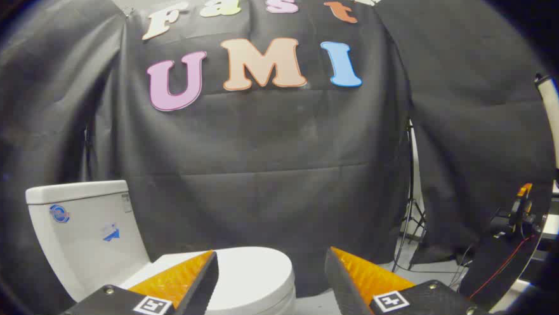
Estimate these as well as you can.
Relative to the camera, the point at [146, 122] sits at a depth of 32.4 inches.
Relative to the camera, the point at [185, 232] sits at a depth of 31.8 inches.
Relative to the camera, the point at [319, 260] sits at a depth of 32.3 inches.
